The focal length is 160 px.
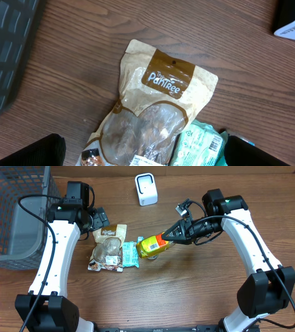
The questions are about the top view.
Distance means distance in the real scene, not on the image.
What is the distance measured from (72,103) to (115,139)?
0.311 feet

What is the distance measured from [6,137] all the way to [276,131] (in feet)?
1.56

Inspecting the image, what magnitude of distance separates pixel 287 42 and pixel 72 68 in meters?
0.38

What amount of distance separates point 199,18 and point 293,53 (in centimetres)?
18.8

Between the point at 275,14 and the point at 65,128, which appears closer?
the point at 65,128

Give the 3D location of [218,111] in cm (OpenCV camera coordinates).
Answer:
(12.6, 5.1, 29.5)

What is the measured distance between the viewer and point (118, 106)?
0.797 feet

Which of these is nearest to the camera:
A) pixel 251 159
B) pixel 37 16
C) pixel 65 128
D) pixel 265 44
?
pixel 251 159

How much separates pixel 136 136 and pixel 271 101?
0.837 feet

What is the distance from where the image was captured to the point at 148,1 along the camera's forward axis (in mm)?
274

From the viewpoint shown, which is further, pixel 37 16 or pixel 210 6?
pixel 210 6

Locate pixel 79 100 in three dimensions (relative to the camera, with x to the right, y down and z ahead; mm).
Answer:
(-112, 28, 268)

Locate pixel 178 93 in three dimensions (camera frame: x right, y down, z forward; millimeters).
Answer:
(49, 17, 258)

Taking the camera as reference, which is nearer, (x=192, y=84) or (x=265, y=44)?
(x=192, y=84)

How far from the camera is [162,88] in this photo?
9.91 inches

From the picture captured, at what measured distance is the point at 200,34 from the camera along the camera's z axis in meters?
0.28

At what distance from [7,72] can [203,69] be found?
28.0 cm

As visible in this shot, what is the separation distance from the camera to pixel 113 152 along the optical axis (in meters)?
0.24

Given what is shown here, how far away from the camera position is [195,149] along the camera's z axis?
0.886 ft

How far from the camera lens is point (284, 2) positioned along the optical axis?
291 mm

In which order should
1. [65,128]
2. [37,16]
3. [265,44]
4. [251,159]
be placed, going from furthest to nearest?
[265,44] > [65,128] > [37,16] > [251,159]

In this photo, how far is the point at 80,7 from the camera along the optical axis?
10.31 inches

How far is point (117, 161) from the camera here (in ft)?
0.80
